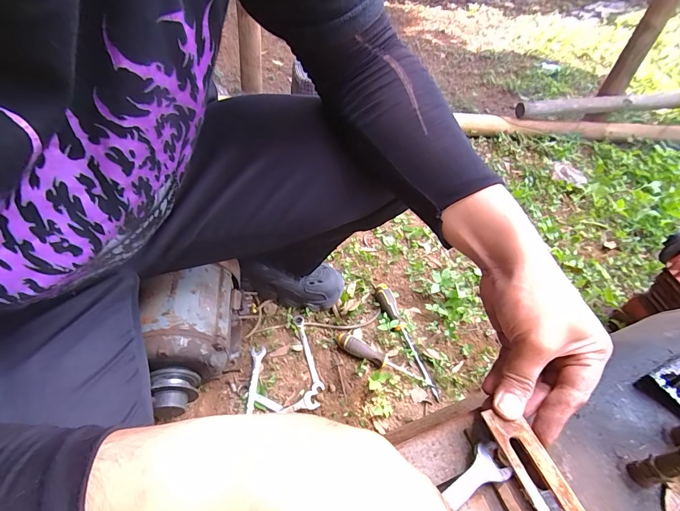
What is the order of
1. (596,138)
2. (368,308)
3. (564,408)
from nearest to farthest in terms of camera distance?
(564,408)
(368,308)
(596,138)

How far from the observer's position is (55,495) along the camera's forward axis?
0.131 m

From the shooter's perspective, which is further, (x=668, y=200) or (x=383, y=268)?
(x=668, y=200)

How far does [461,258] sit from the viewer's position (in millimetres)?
817

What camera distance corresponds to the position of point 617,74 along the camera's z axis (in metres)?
1.109

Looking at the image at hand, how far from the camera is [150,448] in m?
0.147

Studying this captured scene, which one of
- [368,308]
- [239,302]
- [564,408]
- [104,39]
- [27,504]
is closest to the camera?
[27,504]

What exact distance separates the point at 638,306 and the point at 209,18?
2.586 ft

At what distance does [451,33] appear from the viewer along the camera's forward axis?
1981mm

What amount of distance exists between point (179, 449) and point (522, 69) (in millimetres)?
2071

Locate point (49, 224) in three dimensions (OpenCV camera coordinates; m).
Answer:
(-0.192, -0.021, 0.225)

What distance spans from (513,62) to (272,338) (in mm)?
1877

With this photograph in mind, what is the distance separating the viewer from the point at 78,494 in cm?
13.1

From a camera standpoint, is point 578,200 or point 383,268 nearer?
point 383,268

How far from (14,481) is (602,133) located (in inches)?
60.94

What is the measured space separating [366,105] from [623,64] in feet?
4.061

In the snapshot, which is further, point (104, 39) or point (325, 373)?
point (325, 373)

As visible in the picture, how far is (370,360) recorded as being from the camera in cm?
61.9

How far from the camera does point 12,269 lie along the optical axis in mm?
216

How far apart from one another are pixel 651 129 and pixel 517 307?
1.456 meters

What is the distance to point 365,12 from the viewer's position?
0.932ft

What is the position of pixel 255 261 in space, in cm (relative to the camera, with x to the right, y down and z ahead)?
(-16.2, 1.1, 65.4)

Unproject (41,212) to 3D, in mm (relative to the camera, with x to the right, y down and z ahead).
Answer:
(-191, -28, 218)
